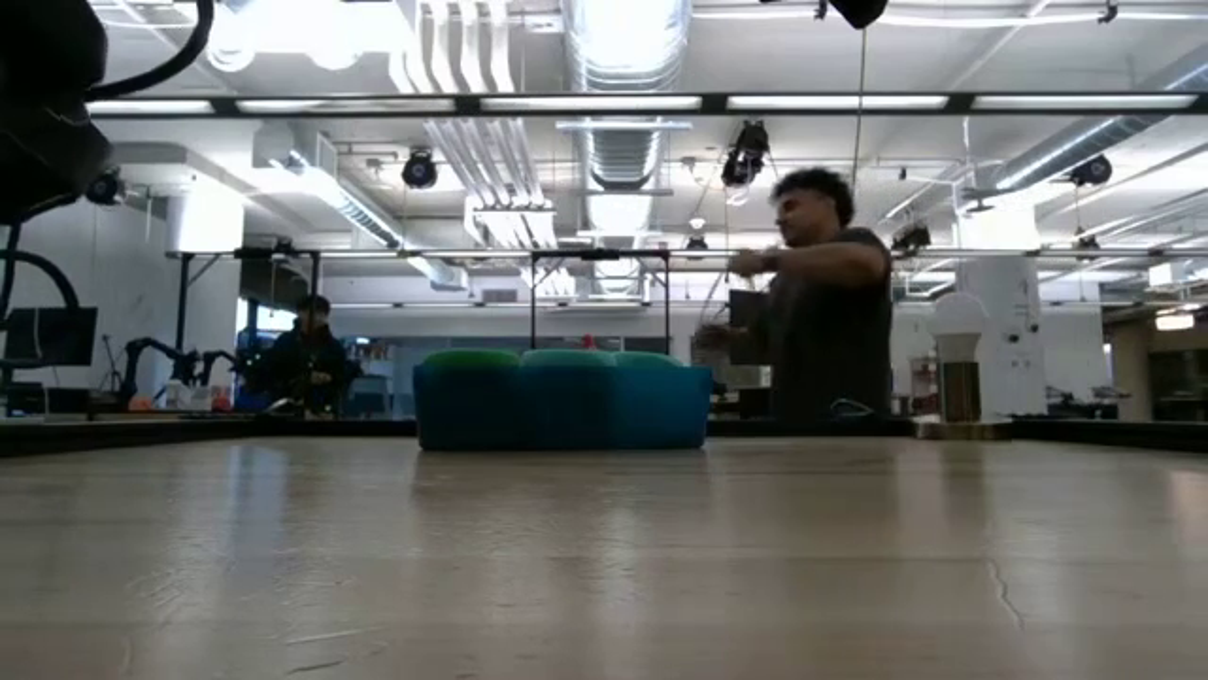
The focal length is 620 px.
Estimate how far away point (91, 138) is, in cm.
24.6
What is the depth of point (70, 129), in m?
0.24
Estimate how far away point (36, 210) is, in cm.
24.5
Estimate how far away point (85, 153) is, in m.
0.24
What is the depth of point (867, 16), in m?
0.42
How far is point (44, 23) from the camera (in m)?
0.17
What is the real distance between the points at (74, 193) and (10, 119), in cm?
3.0
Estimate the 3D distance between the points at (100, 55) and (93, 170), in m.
0.09
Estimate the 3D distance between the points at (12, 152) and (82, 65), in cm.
8.6
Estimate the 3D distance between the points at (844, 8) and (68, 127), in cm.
45.2
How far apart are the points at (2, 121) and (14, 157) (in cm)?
1.7
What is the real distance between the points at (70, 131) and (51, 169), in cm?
1.7
